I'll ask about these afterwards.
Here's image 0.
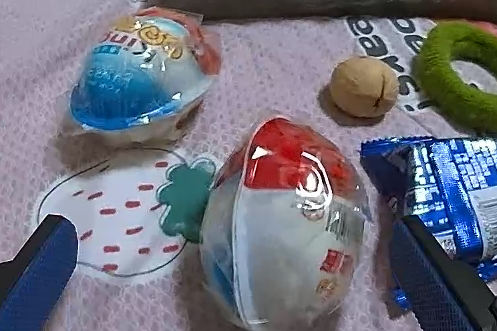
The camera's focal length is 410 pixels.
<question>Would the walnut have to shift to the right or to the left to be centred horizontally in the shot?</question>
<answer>Left</answer>
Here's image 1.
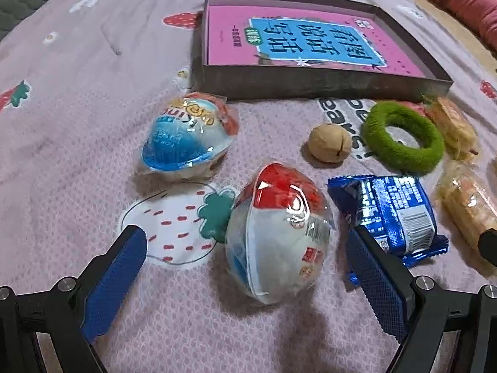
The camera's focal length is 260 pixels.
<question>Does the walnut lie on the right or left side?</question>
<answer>Right</answer>
